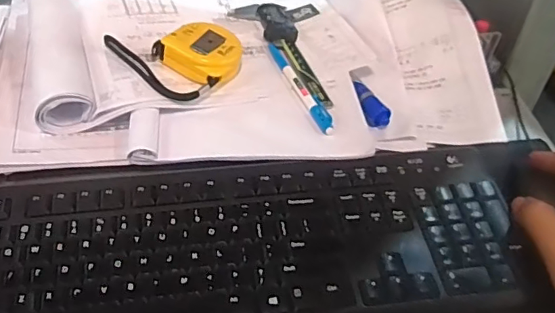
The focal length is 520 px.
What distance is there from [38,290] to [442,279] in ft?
0.970

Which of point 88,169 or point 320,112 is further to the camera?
point 320,112

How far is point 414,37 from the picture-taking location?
586 mm

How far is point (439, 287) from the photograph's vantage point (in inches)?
15.61

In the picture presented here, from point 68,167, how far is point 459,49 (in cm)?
40.9

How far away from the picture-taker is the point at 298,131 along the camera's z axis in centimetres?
47.2

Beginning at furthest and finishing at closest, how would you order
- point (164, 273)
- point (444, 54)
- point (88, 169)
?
point (444, 54)
point (88, 169)
point (164, 273)

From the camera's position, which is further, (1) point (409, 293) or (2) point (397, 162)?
(2) point (397, 162)

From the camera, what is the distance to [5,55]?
523 mm

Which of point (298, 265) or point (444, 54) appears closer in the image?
point (298, 265)

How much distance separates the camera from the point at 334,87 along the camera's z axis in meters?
0.518

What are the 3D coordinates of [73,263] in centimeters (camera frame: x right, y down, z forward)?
(-15.2, 8.0, 37.6)

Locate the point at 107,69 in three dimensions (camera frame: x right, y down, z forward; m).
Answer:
(-0.161, -0.082, 0.480)

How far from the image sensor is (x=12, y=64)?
1.669 feet

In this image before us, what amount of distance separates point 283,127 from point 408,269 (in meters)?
0.163

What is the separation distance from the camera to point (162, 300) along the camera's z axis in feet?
1.202

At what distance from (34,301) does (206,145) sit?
18.4cm

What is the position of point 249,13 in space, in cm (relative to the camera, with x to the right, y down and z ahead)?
(-3.3, -16.5, 59.7)

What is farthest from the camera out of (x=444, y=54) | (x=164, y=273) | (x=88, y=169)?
(x=444, y=54)

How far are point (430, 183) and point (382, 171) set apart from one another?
0.133ft

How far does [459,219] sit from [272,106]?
0.188 meters

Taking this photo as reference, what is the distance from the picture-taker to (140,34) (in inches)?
20.51

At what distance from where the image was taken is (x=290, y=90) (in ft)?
1.650
